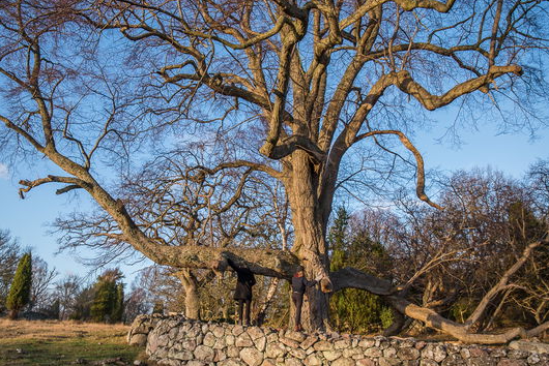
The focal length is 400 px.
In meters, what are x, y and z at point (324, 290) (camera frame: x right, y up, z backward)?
(1.08, -2.30, -8.59)

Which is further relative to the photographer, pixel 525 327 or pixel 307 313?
pixel 525 327

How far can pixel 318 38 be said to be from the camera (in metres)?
10.2

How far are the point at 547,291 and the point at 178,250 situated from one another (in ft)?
32.8

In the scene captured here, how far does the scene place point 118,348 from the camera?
10095 millimetres

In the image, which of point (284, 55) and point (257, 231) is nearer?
point (284, 55)

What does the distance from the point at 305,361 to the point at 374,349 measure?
48.7 inches

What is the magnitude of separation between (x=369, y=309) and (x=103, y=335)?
30.6 ft

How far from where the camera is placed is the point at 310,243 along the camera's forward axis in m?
9.20

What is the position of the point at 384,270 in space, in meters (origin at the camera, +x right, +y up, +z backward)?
(3.86, -3.06, -14.00)

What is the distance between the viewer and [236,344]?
25.2ft

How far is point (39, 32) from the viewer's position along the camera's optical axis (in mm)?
7582

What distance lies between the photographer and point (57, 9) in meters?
6.74

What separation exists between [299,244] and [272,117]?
135 inches

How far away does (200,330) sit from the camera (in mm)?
8169

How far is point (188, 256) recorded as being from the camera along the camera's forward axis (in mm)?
8708

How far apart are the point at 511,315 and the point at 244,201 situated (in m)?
10.2

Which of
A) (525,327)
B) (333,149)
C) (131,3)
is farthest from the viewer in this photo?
(525,327)

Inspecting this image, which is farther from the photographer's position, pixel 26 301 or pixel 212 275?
pixel 26 301

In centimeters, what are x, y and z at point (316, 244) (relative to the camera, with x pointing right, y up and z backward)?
(97, -142, -925)

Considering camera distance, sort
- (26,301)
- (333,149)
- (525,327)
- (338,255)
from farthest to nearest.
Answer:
(26,301) > (338,255) > (525,327) > (333,149)

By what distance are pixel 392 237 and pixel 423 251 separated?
2239 millimetres

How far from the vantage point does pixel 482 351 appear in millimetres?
6525
